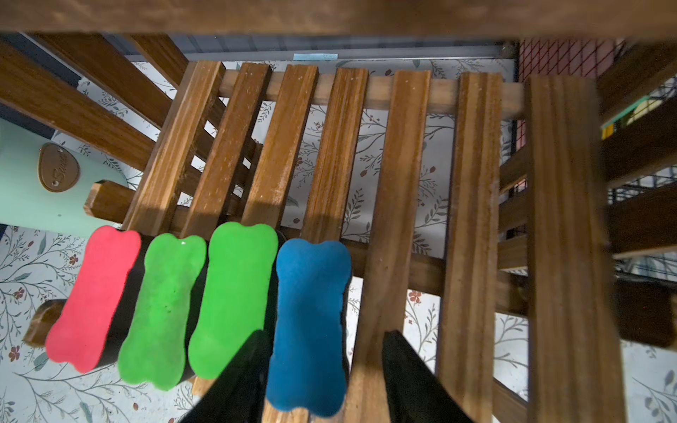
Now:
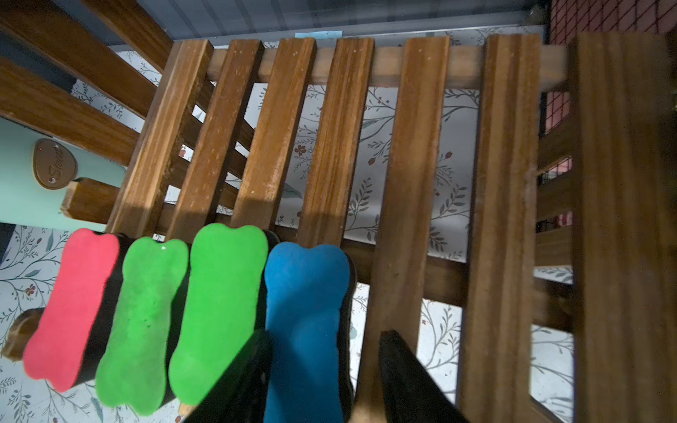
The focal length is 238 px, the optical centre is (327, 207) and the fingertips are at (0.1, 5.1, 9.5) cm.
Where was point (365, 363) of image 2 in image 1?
[360, 341]
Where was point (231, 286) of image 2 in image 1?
[246, 275]
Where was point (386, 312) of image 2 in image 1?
[377, 299]
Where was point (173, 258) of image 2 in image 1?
[192, 251]
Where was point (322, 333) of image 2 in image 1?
[327, 314]
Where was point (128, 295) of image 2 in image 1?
[150, 284]
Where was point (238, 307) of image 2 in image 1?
[252, 293]
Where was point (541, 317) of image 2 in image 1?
[503, 303]
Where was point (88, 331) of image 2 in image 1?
[111, 318]
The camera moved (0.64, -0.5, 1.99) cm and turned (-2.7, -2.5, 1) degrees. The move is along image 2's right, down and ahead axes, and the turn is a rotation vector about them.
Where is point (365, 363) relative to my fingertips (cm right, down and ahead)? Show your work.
Match in image 1: (360, 341)
Lens distortion: small
Corrected for the turn = (360, 341) rotated by (2.7, 2.5, -1) degrees = (372, 327)
Disparity in y = 327 - 363 = -36 px
Pixels from centre = 327 - 207 = 120 px
Depth = (focal length * move down - pixels from centre * move ahead) / disparity = (238 * (-0.5) - 120 * 1.99) / (-36) = (-119 - 238.8) / (-36) = -357.8 / (-36) = 9.9 cm
Right of the camera ≈ 1.6 cm
Down from the camera ≈ 6.1 cm
Offset = (right, down, depth) - fingertips = (1.6, 6.1, 9.9) - (0.1, 5.1, 9.5) = (1.5, 1.0, 0.4) cm
Would the fingertips close on that exact spot? maybe
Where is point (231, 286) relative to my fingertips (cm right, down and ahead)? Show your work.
Match in image 1: (246, 275)
Lens distortion: small
Corrected for the turn = (246, 275) rotated by (2.7, 2.5, -1) degrees = (259, 263)
Disparity in x = 259 - 231 = 28 px
Pixels from centre = 259 - 327 = -68 px
Depth = (focal length * move right - pixels from centre * move ahead) / disparity = (238 * 0.64 - (-68) * 1.99) / 28 = (152.32 - (-135.32)) / 28 = 287.64 / 28 = 10.3 cm
Right of the camera ≈ -4.1 cm
Down from the camera ≈ 3.2 cm
Offset = (right, down, depth) - fingertips = (-4.1, 3.2, 10.3) - (0.1, 5.1, 9.5) = (-4.2, -1.9, 0.8) cm
Would the fingertips close on that exact spot? maybe
